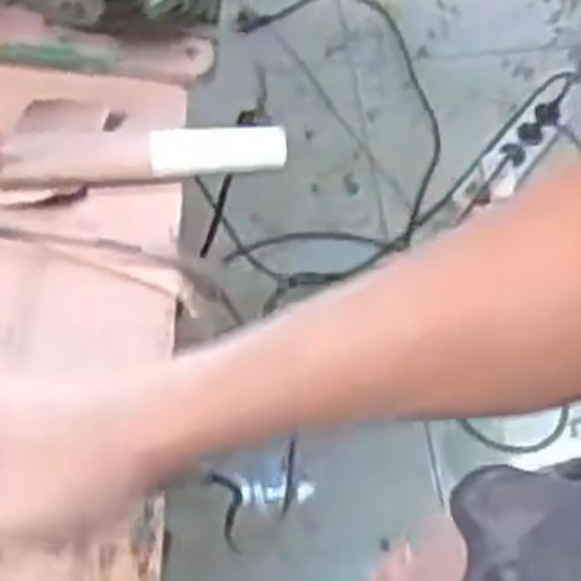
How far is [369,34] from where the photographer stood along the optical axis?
63.50 inches

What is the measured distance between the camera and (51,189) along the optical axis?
0.707 m

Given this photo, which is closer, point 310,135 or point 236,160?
point 236,160

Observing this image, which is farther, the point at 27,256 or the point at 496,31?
the point at 496,31

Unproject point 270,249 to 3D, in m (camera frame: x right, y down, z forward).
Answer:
(-0.027, -0.054, 1.438)

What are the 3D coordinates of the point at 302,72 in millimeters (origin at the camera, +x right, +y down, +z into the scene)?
(17, -309, 1562)

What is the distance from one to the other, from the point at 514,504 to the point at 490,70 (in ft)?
3.922

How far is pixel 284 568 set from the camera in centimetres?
130.6

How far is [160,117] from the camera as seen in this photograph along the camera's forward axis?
2.543ft

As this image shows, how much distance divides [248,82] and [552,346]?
1132 millimetres

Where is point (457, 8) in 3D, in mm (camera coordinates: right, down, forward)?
(254, -430, 1685)

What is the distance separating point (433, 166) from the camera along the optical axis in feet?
5.182

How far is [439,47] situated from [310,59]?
0.204 m

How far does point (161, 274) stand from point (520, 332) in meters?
0.306

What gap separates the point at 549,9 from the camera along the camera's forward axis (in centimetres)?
171.8

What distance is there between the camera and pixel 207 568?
1.275 m

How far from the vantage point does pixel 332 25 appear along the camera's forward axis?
1.607 metres

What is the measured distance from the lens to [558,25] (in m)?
1.705

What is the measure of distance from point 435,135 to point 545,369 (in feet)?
3.814

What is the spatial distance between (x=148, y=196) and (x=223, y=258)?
2.196 ft
